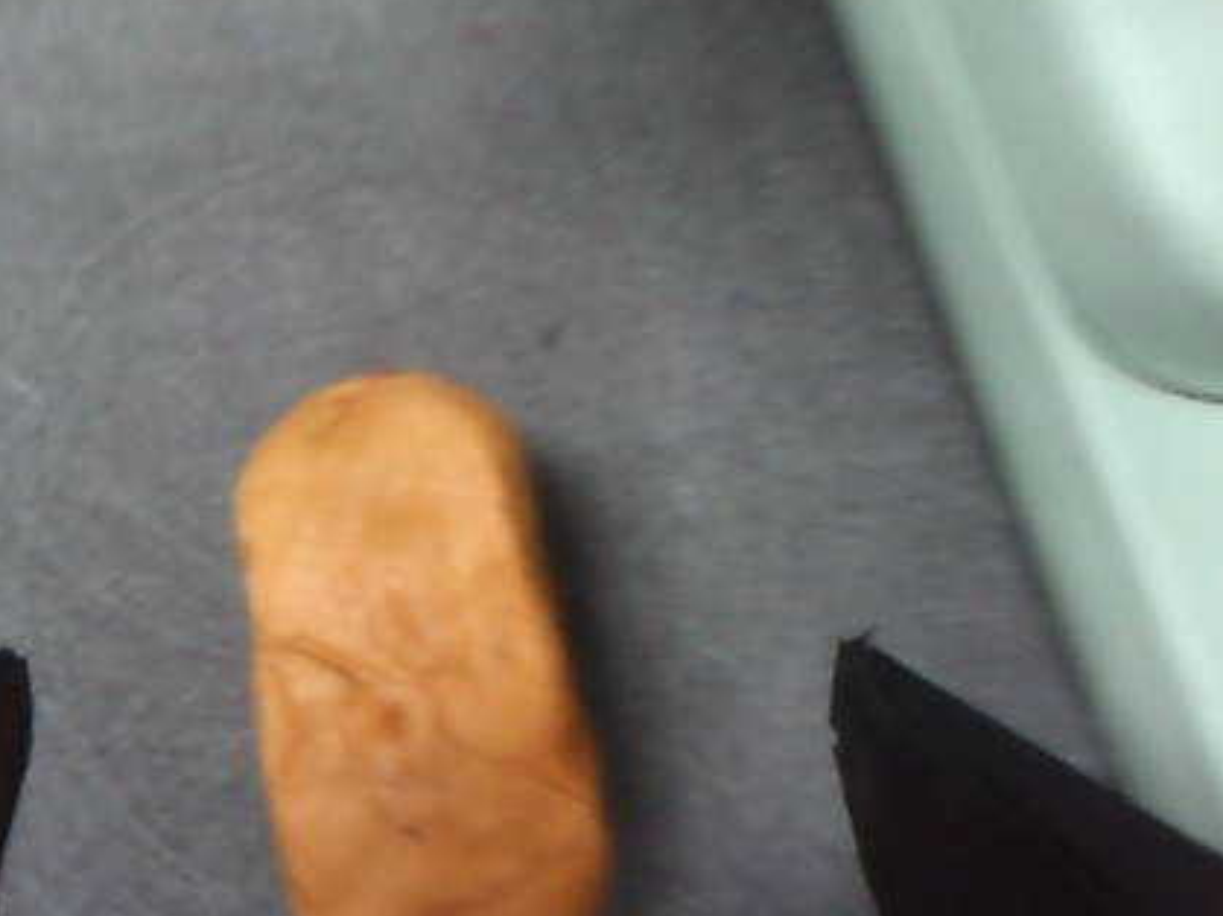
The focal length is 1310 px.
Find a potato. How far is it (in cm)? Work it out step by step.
Location: (424, 736)
Opposite edges: (257, 715), (563, 653)
Size in the image = √((563 − 257)² + (715 − 653)²) = 312 px
Real size ≈ 4.6 cm
Depth = focal length × real size / size in the image = 1310 × 4.6 / 312 = 19.3 cm
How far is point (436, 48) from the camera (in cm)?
27.2
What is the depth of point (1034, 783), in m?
0.094
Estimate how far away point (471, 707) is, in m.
0.191
